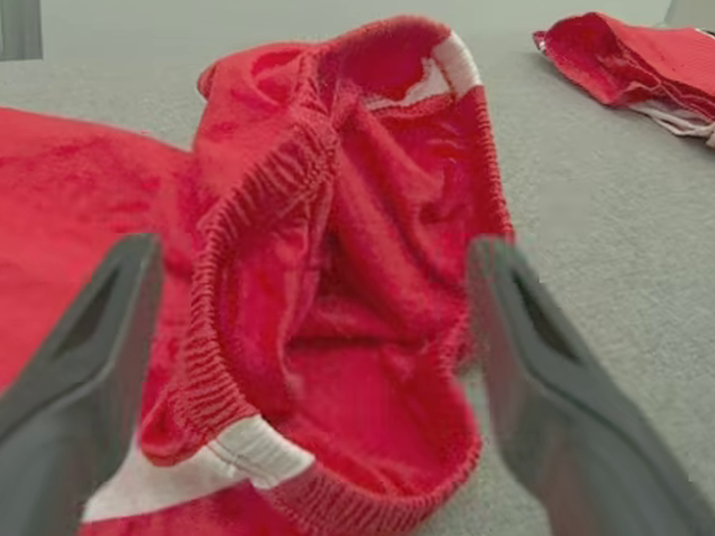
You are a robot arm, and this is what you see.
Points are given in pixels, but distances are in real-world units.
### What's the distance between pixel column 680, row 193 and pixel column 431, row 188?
Roughly 0.215 meters.

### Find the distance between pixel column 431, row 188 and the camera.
Close to 0.253 meters.

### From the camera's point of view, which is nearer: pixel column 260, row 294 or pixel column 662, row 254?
Pretty sure it's pixel column 260, row 294.

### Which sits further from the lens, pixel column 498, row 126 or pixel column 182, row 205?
Probably pixel column 498, row 126.

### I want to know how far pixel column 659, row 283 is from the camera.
Estimated at 0.339 meters.

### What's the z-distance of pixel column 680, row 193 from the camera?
Its depth is about 0.411 meters.

